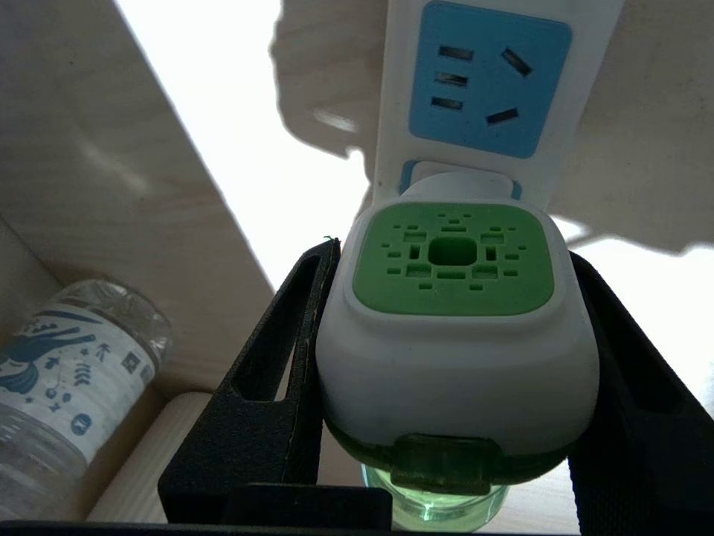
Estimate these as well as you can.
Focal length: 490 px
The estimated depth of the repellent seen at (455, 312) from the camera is 7.7 centimetres.
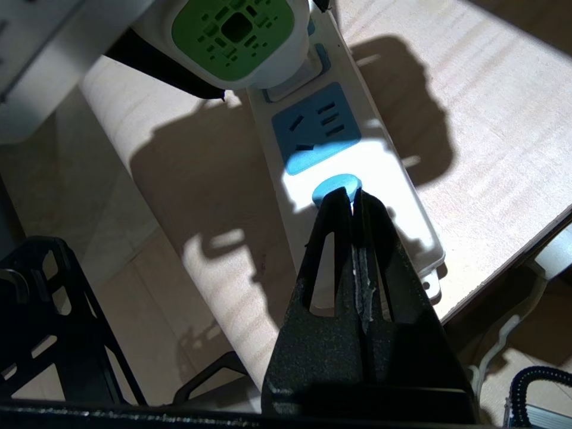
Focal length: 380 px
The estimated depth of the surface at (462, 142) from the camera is 17.0 centimetres.
